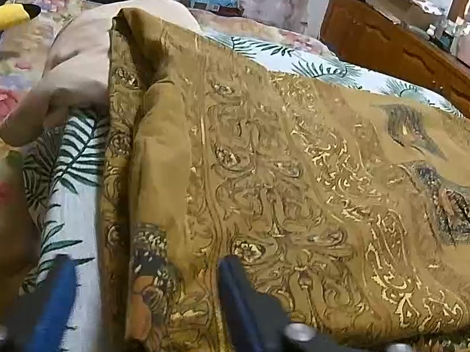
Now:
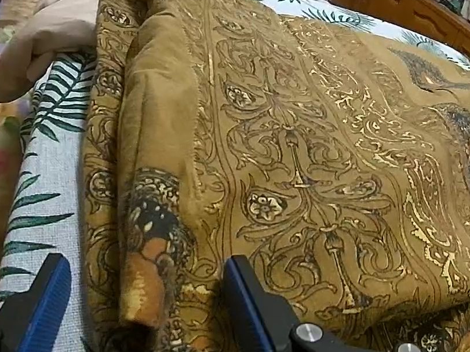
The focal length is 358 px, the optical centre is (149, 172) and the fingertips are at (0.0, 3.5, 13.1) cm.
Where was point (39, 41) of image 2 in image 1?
[56, 97]
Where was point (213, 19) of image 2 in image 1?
[207, 84]
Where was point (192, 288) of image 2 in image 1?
[180, 315]
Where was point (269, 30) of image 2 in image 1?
[258, 89]
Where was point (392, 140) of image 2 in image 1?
[359, 197]
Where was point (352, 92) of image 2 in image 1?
[329, 148]
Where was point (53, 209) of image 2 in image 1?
[77, 253]
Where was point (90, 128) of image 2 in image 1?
[106, 186]
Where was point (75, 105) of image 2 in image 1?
[91, 161]
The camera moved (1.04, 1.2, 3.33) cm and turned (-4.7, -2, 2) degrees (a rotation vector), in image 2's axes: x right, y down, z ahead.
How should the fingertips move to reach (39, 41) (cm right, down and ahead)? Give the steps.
Match in image 1: (56, 97)
Lens distortion: too large to triangulate
Estimated depth ≈ 21.7 cm
Right of the camera ≈ -7.3 cm
Down from the camera ≈ -8.6 cm
From the fingertips = (right, down, depth) - fingertips = (-7.3, -8.6, 21.7) - (0.0, 3.5, 13.1) = (-7.3, -12.1, 8.6) cm
Would closing now pinch that exact spot? no
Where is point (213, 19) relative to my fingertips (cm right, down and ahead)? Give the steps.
Match in image 1: (207, 84)
Lens distortion: too large to triangulate
Estimated depth ≈ 21.9 cm
Right of the camera ≈ 4.2 cm
Down from the camera ≈ -10.1 cm
From the fingertips = (right, down, depth) - fingertips = (4.2, -10.1, 21.9) - (0.0, 3.5, 13.1) = (4.2, -13.6, 8.8) cm
Would closing now pinch that exact spot? no
